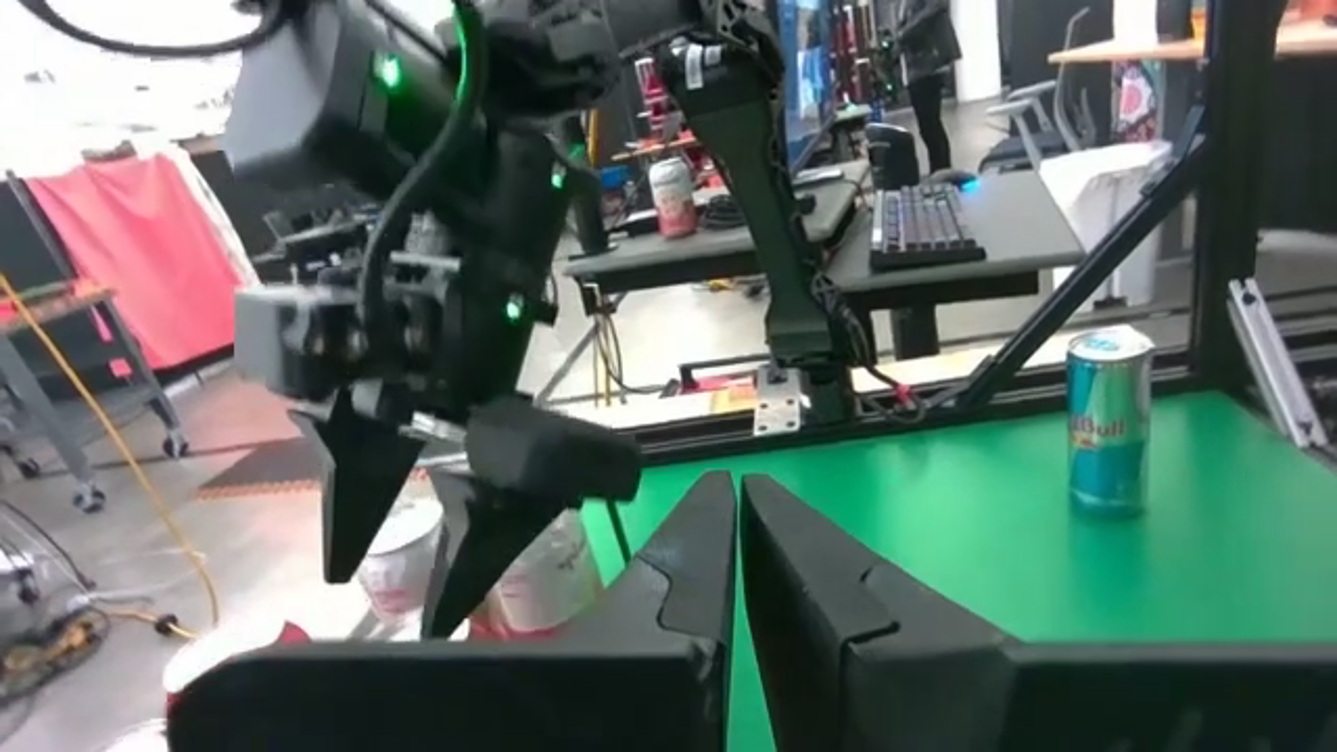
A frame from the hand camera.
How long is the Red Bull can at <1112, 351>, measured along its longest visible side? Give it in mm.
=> I make the Red Bull can at <1112, 351> about 140 mm.
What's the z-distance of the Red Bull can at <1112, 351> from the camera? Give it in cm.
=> Roughly 46.8 cm.
